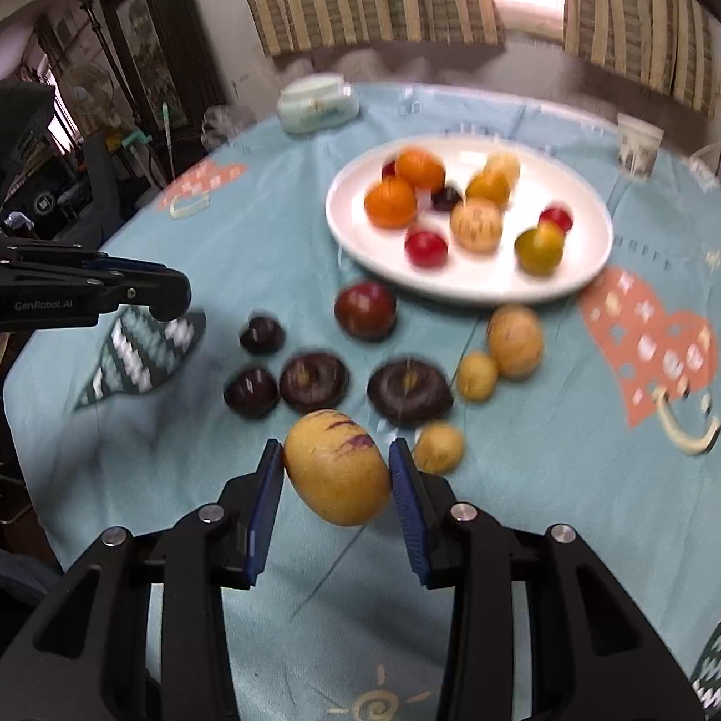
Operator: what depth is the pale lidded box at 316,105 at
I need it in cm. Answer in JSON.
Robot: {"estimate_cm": 41}
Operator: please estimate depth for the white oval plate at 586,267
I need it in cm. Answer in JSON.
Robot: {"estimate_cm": 19}
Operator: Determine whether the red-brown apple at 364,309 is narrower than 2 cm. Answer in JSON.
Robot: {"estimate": false}
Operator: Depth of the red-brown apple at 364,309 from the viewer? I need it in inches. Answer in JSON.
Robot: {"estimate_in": 8}
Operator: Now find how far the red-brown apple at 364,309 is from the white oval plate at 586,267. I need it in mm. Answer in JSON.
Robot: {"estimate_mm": 167}
